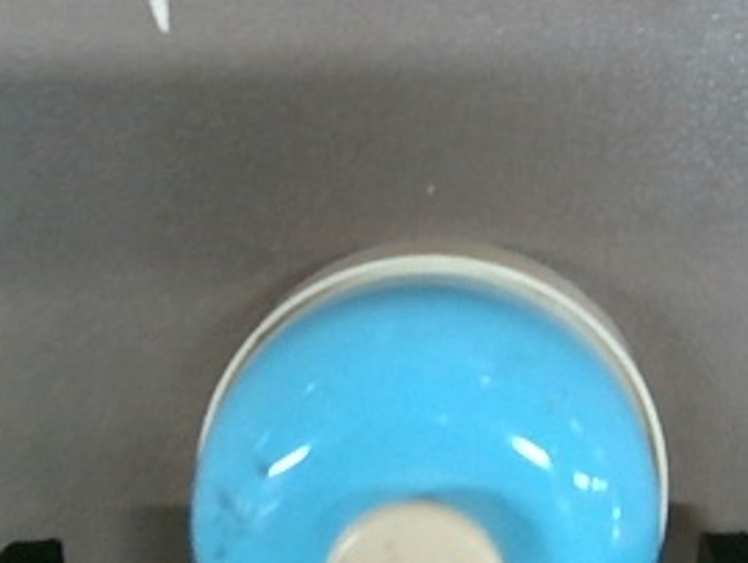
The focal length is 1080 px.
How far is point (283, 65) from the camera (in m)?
0.152
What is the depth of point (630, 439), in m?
0.123
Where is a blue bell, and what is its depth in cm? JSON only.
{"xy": [433, 508], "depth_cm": 11.1}
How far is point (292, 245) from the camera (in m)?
0.153
